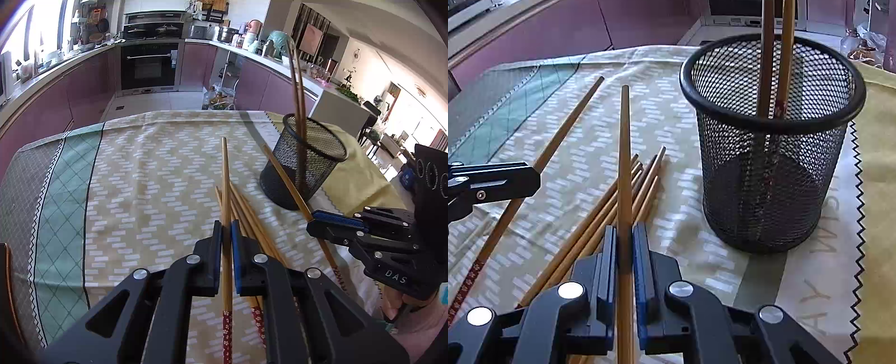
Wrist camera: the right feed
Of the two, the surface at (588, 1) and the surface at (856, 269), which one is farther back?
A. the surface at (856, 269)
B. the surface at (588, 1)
B.
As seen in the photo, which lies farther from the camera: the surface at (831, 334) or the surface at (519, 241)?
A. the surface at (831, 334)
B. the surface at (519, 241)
B.
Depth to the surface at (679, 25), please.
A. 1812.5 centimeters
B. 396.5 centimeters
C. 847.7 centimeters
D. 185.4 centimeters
D.
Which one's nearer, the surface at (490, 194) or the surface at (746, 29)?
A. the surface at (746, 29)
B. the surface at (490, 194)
B.
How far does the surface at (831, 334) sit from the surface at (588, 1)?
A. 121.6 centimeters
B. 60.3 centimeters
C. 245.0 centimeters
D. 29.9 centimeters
A.
